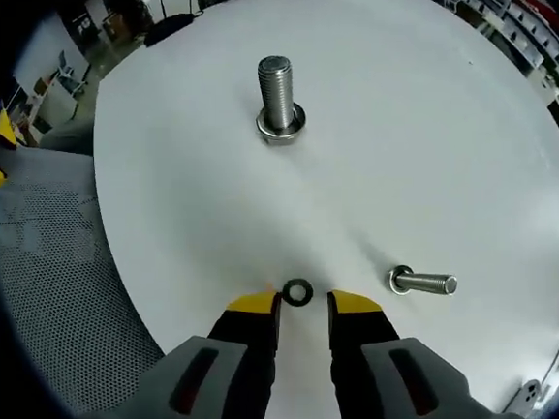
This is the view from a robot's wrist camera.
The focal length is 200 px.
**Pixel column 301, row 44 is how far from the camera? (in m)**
0.191 m, roughly.

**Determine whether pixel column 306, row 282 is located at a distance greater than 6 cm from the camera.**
Yes.

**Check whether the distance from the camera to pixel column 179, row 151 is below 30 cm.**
Yes.

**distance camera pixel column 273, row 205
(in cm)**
The camera is 14.3 cm from pixel column 273, row 205.

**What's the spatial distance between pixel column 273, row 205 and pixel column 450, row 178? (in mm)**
Roughly 159 mm in a straight line.

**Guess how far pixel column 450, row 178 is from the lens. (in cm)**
About 13.5 cm from the camera.

